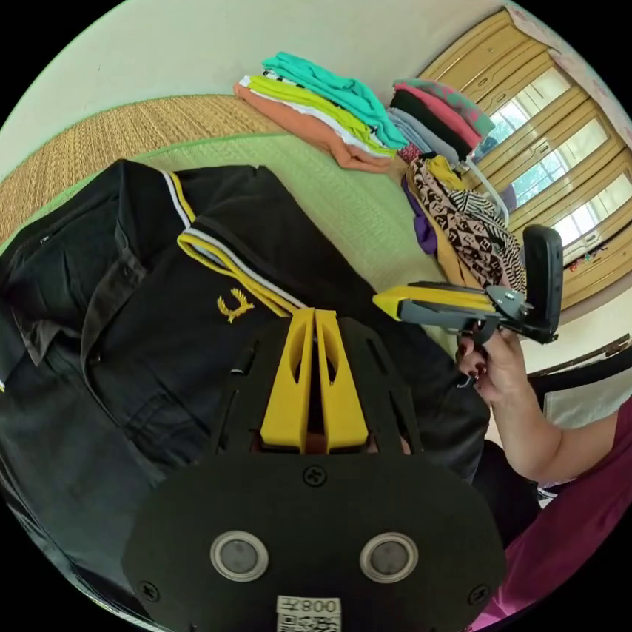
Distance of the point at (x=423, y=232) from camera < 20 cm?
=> no
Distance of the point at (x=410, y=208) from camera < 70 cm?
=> yes
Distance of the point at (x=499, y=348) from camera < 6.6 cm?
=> no
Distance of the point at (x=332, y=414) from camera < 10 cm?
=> yes
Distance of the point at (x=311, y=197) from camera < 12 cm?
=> no
